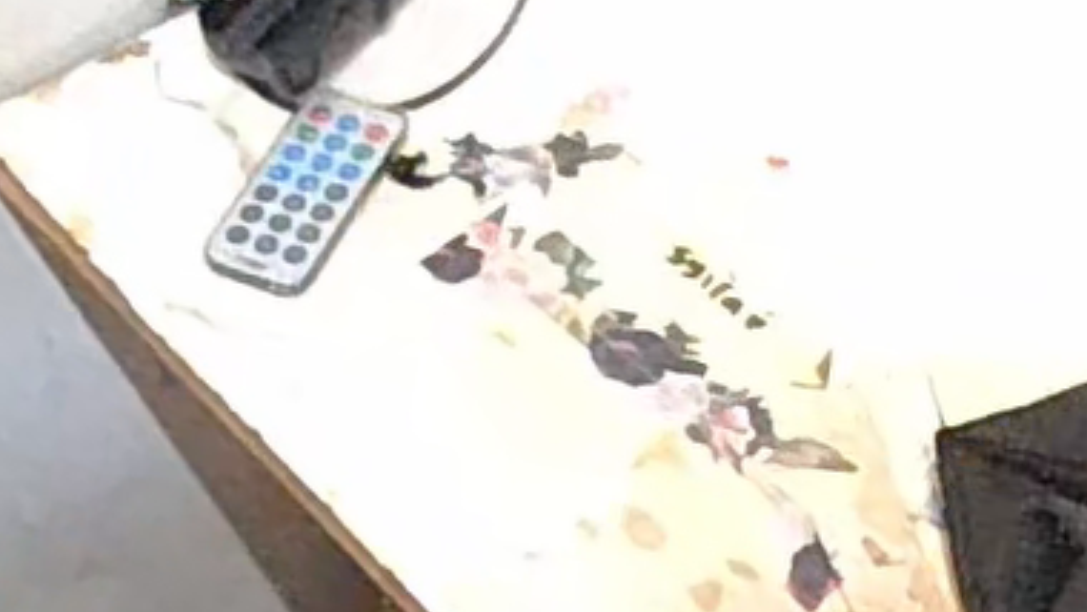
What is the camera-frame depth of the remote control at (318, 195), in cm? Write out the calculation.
Edges: (362, 103), (243, 287)
True size across the view ≈ 7.6 cm
Size in the image = √((362 - 243)² + (287 - 103)²) = 219 px
Focal length ≈ 1630 px
Depth = focal length × true size / size in the image = 1630 × 7.6 / 219 = 56.6 cm
